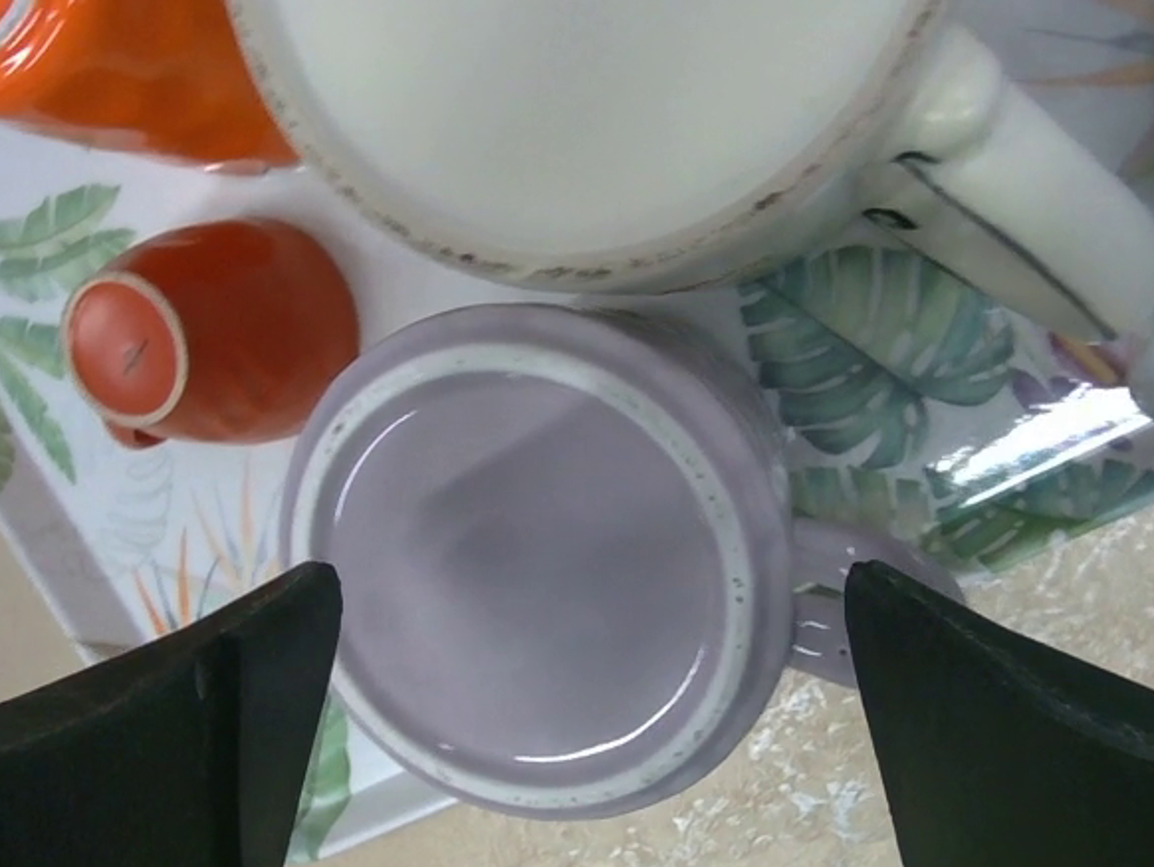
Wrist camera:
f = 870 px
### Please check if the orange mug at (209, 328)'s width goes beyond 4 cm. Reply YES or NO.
YES

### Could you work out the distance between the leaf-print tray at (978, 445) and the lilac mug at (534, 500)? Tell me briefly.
It's about 12.1 cm.

